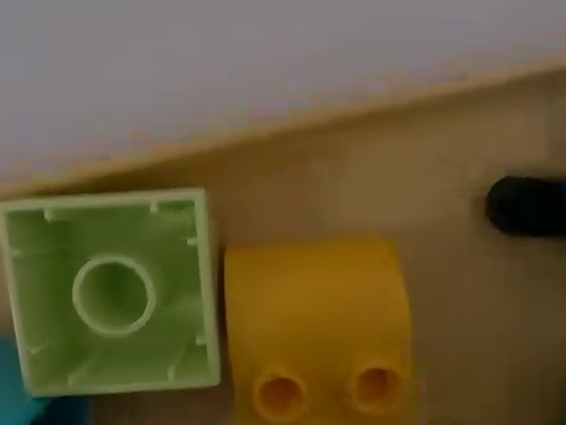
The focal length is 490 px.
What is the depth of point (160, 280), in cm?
8.2
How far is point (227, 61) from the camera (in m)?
0.094
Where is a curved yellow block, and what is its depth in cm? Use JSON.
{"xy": [320, 341], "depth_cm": 8.5}
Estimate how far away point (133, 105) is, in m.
0.095
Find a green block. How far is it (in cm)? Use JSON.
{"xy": [110, 278], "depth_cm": 8.4}
